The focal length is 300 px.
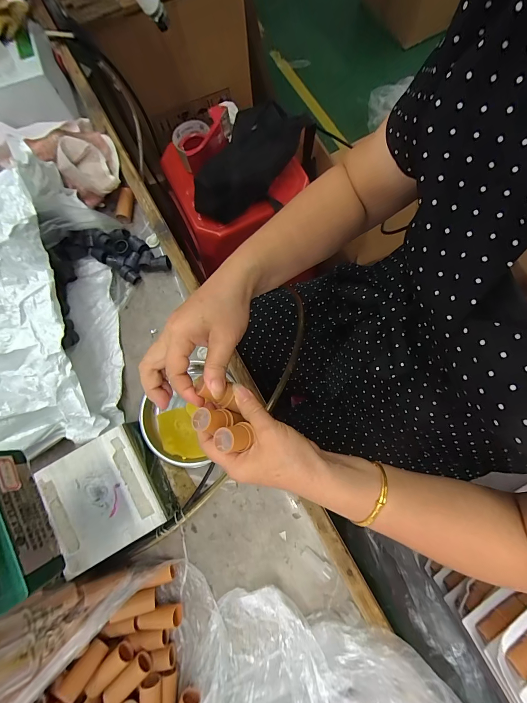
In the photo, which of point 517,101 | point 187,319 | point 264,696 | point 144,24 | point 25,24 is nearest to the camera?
point 517,101

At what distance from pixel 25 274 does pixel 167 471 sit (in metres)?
0.274

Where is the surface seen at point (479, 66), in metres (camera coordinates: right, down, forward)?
(0.120, -0.158, 0.167)

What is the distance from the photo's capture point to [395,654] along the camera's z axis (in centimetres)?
28.6

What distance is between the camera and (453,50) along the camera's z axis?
18.6 cm

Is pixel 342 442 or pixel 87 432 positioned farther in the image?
pixel 342 442

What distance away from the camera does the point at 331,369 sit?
1.465 feet

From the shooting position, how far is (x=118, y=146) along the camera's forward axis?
0.478 m

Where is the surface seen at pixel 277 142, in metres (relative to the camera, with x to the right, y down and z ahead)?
(0.027, -0.398, 0.577)

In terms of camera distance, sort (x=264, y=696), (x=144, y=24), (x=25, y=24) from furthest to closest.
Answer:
(x=144, y=24) → (x=25, y=24) → (x=264, y=696)

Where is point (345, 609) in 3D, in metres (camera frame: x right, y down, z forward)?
(0.095, 0.297, 0.333)

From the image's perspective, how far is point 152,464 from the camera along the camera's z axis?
362 millimetres

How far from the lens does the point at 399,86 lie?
45.06 inches

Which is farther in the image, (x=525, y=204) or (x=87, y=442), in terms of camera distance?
(x=87, y=442)

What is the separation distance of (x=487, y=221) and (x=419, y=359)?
0.144 m

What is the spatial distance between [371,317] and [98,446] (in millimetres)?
347

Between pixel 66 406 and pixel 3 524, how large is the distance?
0.175 m

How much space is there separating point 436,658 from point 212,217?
943 mm

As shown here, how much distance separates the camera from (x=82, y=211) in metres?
0.412

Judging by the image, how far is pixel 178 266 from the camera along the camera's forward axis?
1.377 ft

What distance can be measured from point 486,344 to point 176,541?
0.388 m

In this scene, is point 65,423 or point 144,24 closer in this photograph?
point 65,423

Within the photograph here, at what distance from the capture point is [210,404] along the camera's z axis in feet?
0.936
